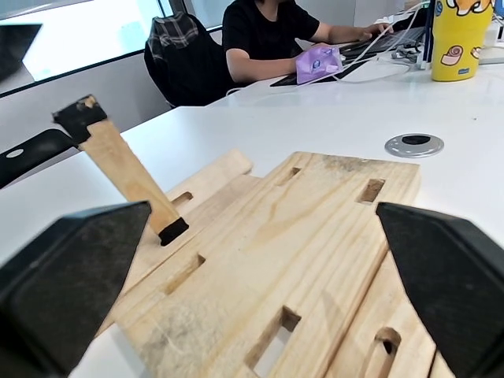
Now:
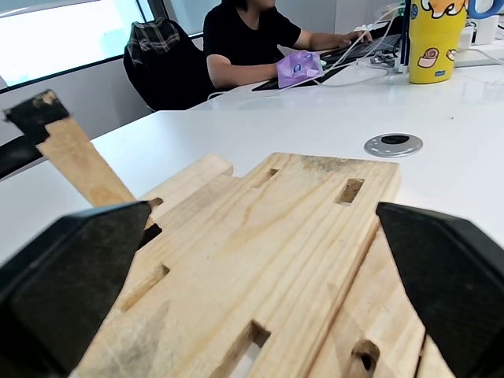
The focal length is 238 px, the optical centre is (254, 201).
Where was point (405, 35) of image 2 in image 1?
[428, 30]
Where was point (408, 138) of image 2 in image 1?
[429, 138]
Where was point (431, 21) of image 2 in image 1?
[455, 19]
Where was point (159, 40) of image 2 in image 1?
[178, 35]
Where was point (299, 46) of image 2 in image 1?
[318, 38]
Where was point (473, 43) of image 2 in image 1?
[500, 39]
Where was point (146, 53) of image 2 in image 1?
[165, 49]
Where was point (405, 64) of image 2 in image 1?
[428, 60]
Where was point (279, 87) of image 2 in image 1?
[297, 82]
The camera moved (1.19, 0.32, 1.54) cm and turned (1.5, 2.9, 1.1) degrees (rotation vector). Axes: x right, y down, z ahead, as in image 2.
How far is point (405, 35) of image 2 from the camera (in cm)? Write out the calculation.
In image 1: (428, 30)
Lens distortion: small
Without the rotation = (428, 30) rotated by (-1.5, -2.9, -1.1) degrees = (404, 42)
Parallax in y = 42 - 35 = 7 px, too small to triangulate
Depth by eye ≈ 44.8 cm
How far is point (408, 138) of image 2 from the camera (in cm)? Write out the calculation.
In image 1: (429, 138)
Lens distortion: small
Without the rotation = (429, 138) rotated by (-1.5, -2.9, -1.1) degrees = (409, 144)
Parallax in y = 144 - 138 = 6 px, too small to triangulate
Depth by eye ≈ 27.9 cm
